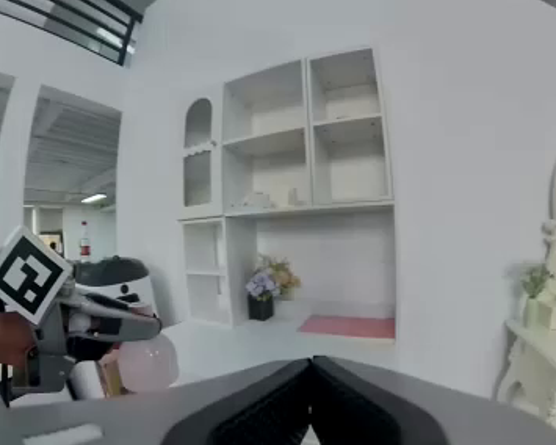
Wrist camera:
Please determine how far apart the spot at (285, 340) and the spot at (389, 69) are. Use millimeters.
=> 1364
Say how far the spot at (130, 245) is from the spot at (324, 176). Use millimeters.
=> 1818
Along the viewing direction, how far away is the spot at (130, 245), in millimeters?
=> 1977
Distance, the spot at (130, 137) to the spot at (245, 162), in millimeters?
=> 1471
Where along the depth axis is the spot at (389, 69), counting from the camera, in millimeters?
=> 991
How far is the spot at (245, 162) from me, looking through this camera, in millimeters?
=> 1303
